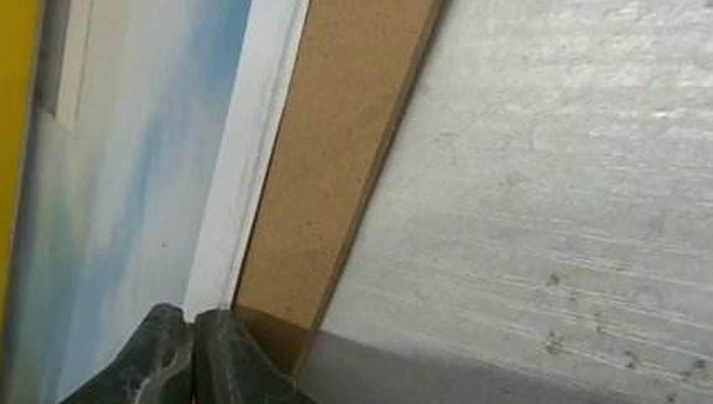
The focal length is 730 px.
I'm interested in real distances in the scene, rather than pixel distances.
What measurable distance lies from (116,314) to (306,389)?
0.068m

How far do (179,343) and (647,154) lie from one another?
0.075 meters

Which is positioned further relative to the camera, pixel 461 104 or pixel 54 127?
pixel 54 127

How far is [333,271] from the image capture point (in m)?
0.128

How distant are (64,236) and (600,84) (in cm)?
15.3

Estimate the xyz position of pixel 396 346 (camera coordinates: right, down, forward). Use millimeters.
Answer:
(6, 24, 123)

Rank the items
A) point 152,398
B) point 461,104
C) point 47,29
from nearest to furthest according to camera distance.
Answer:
point 152,398, point 461,104, point 47,29

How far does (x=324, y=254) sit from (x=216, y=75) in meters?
0.045

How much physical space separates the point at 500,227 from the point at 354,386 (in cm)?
4.0

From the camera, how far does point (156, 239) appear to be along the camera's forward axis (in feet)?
0.541

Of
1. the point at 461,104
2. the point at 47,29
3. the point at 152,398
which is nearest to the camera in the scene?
the point at 152,398

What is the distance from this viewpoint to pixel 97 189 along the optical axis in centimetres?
18.3

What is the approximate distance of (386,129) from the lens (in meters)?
0.119

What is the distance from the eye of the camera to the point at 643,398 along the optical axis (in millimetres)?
98

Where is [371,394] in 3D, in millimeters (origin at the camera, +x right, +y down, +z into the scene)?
(2, 33, 127)

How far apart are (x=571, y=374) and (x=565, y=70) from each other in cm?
4.0

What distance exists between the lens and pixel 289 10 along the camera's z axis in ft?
0.427

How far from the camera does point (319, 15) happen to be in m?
0.126

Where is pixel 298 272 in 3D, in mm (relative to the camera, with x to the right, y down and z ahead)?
(-11, 13, 133)

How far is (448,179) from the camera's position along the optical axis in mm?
114

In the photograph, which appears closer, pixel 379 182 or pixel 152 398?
pixel 152 398

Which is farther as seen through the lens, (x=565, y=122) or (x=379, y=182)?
(x=379, y=182)

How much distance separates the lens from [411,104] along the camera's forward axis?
11.8cm
